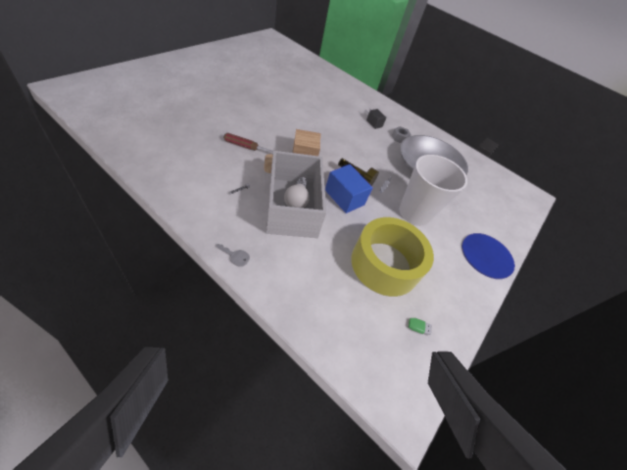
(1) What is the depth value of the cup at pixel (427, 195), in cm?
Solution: 47.0 cm
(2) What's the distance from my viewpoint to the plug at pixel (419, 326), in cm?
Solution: 41.2 cm
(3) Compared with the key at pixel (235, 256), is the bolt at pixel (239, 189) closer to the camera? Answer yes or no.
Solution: no
